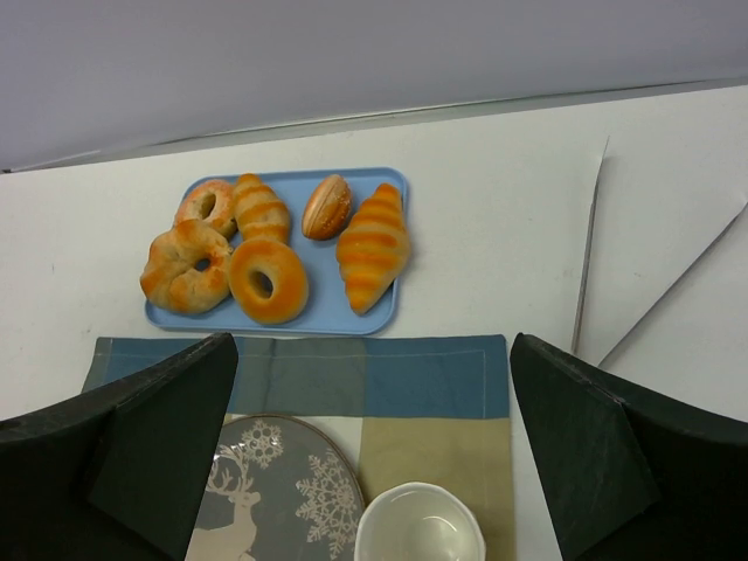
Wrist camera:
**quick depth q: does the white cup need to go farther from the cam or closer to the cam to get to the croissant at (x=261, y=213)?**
farther

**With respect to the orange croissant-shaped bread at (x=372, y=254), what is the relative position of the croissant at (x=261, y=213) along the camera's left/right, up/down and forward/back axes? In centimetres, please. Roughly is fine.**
13 centimeters left, 5 centimeters up, 7 centimeters forward

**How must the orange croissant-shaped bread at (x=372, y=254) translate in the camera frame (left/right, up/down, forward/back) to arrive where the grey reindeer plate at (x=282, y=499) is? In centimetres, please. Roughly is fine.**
8 centimeters left, 23 centimeters down, 5 centimeters back

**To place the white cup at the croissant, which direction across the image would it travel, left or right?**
left

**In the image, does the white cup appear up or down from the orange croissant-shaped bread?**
down

